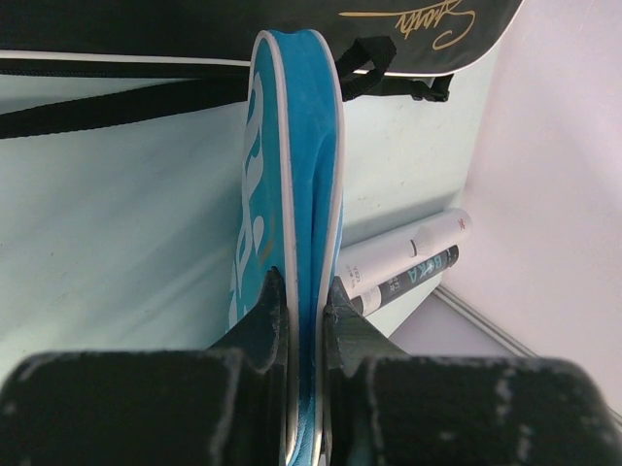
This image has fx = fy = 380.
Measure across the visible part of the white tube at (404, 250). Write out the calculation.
Real size: about 6.1 cm
Edge pixels: (394, 230), (413, 265)
Size in the image = sqrt((413 - 394)^2 + (265 - 230)^2) = 40 px
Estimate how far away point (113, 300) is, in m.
0.298
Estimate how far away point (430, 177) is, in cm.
59.9
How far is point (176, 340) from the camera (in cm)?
38.0
